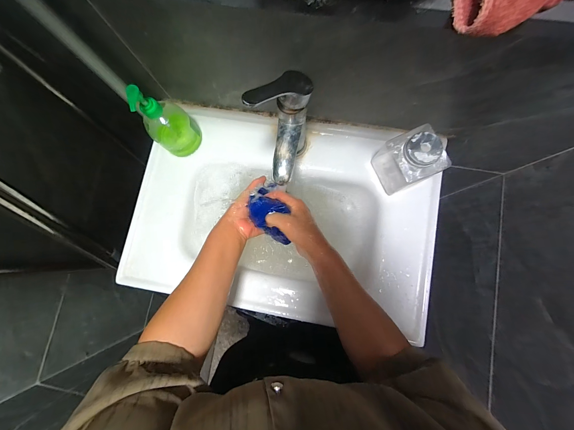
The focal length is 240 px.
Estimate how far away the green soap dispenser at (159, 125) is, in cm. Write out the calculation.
Endpoints: (126, 90), (199, 145)
Real size ≈ 17.1 cm
Size in pixels = √((199 − 126)² + (145 − 90)²) = 91 px
Depth = focal length × real size ÷ size in pixels = 240 × 17.1 ÷ 91 = 45.1 cm
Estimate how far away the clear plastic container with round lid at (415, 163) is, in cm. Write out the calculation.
Endpoints: (375, 173), (446, 141)
Real size ≈ 13.6 cm
Size in pixels = √((446 − 375)² + (173 − 141)²) = 78 px
Depth = focal length × real size ÷ size in pixels = 240 × 13.6 ÷ 78 = 41.8 cm
